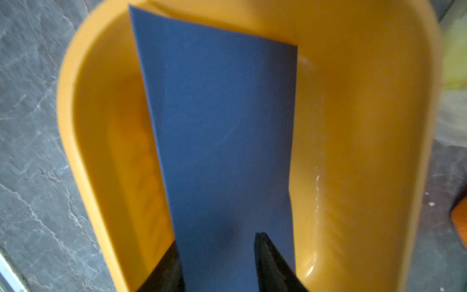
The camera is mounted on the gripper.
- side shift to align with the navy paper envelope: 4 millimetres to the left
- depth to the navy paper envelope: 76 millimetres
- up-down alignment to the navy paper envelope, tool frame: 81 millimetres up
